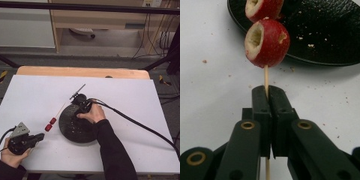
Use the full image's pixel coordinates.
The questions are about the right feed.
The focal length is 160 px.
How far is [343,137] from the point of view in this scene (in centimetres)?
15.4

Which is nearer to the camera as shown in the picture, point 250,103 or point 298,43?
point 250,103

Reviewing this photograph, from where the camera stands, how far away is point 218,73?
162 mm

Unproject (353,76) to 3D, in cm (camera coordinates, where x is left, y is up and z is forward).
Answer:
(-9.9, 1.7, 20.7)

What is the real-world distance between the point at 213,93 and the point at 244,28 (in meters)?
0.080

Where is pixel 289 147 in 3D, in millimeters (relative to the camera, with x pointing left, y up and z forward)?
(-9, -26, 76)

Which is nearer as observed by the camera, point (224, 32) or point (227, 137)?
point (227, 137)

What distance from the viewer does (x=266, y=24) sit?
9.0 cm

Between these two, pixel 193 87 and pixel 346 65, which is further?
pixel 346 65

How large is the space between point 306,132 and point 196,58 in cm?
14.5

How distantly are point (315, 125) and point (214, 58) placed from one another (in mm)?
138

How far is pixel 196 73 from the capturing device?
6.11 inches

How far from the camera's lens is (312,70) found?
19.6 cm

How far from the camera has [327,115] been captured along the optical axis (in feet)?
0.538

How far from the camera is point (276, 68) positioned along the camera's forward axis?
18.5 cm

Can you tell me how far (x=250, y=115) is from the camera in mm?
86

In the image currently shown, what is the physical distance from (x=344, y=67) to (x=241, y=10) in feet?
0.487
